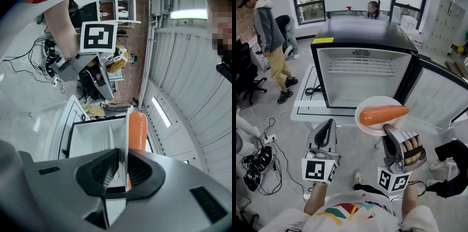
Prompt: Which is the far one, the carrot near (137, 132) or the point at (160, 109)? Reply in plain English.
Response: It's the point at (160, 109).

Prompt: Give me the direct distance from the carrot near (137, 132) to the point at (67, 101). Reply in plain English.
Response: Just about 684 millimeters.

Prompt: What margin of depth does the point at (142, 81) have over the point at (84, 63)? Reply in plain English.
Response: Just about 2754 millimeters.

